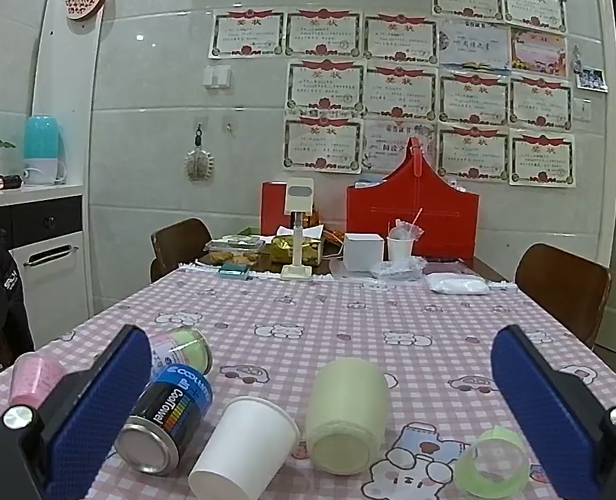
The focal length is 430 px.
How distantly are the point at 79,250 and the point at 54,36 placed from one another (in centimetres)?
93.6

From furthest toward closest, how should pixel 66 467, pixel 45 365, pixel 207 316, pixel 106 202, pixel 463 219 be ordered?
1. pixel 106 202
2. pixel 463 219
3. pixel 207 316
4. pixel 45 365
5. pixel 66 467

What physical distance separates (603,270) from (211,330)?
82.9 cm

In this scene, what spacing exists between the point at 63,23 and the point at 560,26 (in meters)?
2.038

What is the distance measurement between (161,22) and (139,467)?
159.5 cm

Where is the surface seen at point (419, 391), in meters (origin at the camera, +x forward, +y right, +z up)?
(0.494, 0.135, -0.177)

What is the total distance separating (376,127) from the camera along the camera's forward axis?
4.628 ft

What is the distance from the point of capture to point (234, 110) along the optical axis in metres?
1.455

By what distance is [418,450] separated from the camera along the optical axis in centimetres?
37.8

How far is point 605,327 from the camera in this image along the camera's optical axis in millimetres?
2084

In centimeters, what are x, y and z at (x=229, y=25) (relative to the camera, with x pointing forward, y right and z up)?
(139.5, -29.5, 81.9)

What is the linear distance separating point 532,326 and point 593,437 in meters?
0.726

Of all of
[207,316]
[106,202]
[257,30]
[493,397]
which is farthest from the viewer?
[106,202]

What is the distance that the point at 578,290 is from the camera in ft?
2.800

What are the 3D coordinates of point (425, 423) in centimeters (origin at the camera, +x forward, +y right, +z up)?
(42.6, 12.5, -19.1)

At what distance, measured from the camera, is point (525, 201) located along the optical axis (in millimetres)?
1392

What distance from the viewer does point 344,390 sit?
0.369 meters

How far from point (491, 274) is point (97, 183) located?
4.842 feet

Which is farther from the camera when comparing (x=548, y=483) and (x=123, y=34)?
(x=123, y=34)

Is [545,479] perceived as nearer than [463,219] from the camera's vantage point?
Yes

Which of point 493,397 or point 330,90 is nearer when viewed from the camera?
point 493,397

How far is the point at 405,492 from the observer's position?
318mm

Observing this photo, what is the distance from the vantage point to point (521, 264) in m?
1.144
